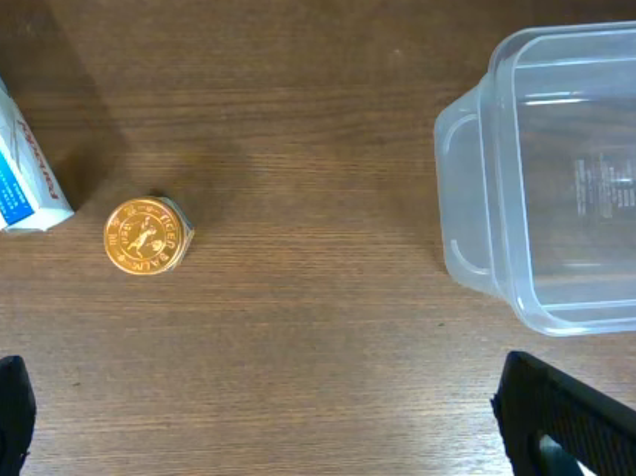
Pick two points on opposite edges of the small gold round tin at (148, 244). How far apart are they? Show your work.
Physical span ≈ 3.8 cm
Edge pixels: (148, 197), (148, 275)
Span in the image = 275 - 197 = 78 px
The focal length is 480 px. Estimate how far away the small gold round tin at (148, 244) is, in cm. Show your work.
Distance = focal length · physical span / span in the image = 480 · 3.8 / 78 = 23.4 cm
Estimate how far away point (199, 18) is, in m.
0.299
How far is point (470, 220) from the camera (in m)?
0.263
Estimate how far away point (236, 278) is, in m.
0.292
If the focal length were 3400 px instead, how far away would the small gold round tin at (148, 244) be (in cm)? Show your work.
Distance = focal length · physical span / span in the image = 3400 · 3.8 / 78 = 165.6 cm
